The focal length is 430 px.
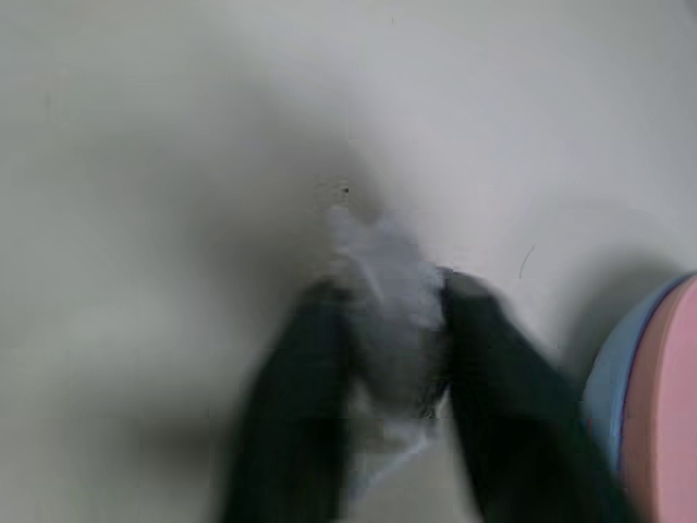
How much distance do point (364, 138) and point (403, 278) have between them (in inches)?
3.01

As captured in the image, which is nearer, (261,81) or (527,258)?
(261,81)

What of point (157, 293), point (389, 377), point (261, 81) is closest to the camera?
point (389, 377)

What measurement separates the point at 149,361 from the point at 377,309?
0.051m

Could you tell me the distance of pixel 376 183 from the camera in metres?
0.140

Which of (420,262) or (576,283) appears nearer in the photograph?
(420,262)

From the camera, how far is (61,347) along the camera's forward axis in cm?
8.6

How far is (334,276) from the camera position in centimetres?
8.8

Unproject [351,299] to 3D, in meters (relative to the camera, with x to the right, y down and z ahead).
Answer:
(0.002, 0.007, 0.081)

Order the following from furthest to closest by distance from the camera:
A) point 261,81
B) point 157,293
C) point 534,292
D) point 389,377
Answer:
point 534,292 → point 261,81 → point 157,293 → point 389,377

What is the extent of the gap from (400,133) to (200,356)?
0.334 feet

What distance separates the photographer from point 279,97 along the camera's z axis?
131 mm

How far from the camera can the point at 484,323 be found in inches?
2.76

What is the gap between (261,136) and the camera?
0.124 meters

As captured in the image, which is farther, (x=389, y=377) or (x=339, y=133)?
(x=339, y=133)

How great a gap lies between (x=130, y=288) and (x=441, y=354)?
0.068 meters

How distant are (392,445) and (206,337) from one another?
1.86 inches

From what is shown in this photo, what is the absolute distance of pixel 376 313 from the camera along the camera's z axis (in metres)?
0.078

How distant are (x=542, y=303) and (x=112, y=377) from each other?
0.472 feet

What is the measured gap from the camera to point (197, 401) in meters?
0.092

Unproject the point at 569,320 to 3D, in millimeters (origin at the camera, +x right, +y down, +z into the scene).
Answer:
(87, 24, 165)

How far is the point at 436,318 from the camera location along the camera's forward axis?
77 millimetres

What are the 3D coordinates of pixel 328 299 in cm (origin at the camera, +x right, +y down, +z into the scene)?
(-0.3, 0.7, 7.8)
